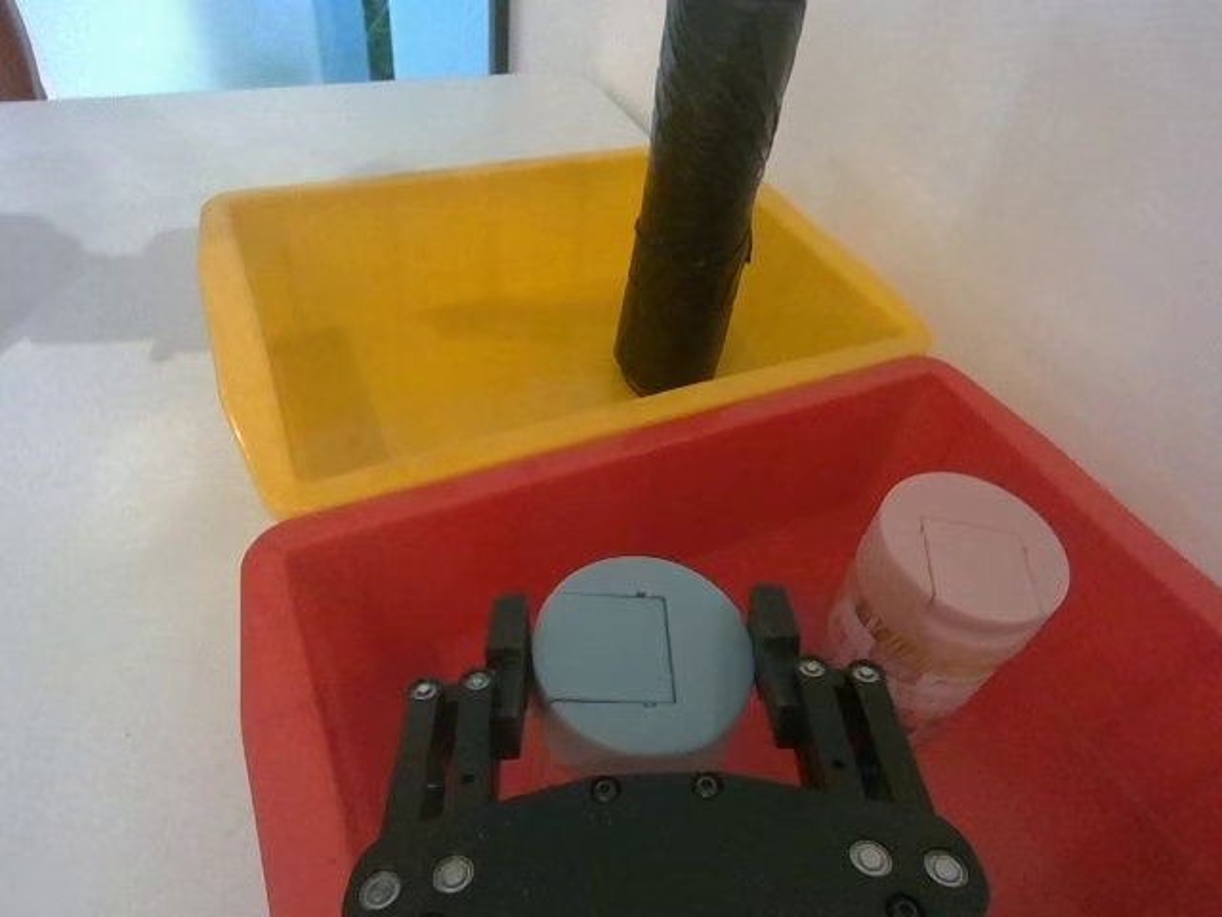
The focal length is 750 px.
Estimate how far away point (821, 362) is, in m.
0.265
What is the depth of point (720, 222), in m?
0.272
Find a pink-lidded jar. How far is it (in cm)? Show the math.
Pixel: (951, 585)
Edge pixels: (873, 521), (1011, 656)
Size in pixels = sqrt((1011 - 873)^2 + (656 - 521)^2) = 193 px
Physical size: about 4.7 cm
Depth = focal length * physical size / size in pixels = 750 * 4.7 / 193 = 18.3 cm
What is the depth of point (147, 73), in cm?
164.7
